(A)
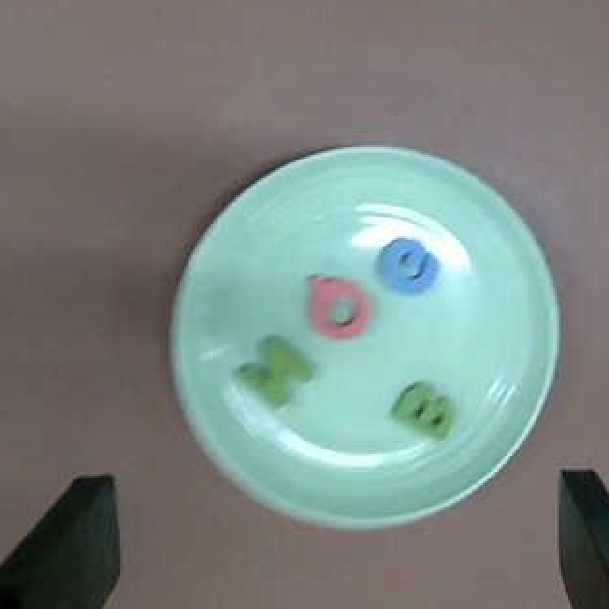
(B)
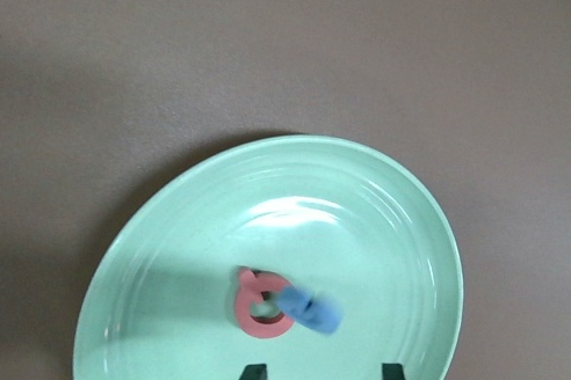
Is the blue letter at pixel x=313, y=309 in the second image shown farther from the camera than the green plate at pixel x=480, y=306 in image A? no
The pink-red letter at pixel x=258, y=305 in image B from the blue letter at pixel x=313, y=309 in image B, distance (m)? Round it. 0.03
